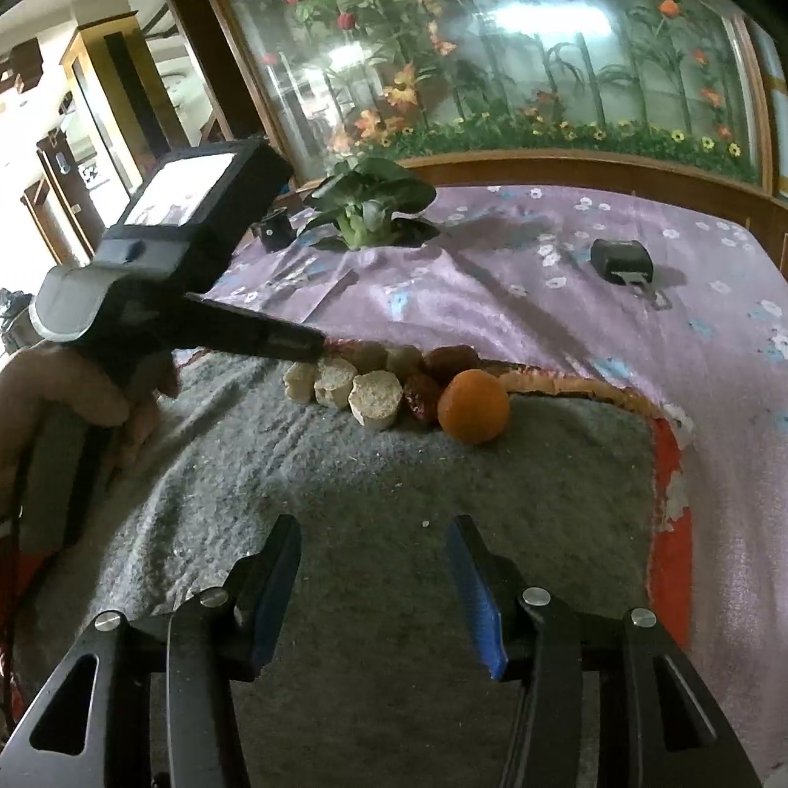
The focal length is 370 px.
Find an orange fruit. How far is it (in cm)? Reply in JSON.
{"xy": [474, 403], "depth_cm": 15.9}
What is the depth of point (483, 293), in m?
0.237
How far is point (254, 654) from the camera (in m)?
0.062
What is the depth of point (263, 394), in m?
0.258
